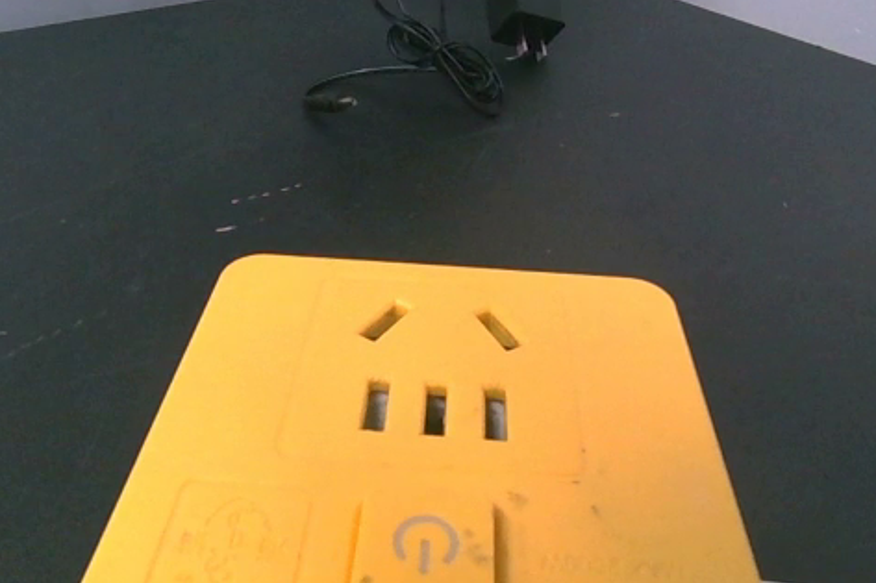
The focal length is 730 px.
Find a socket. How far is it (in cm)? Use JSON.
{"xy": [423, 576], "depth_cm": 5.9}
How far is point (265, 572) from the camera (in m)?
0.062
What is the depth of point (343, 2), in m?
0.484
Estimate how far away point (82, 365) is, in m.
0.212
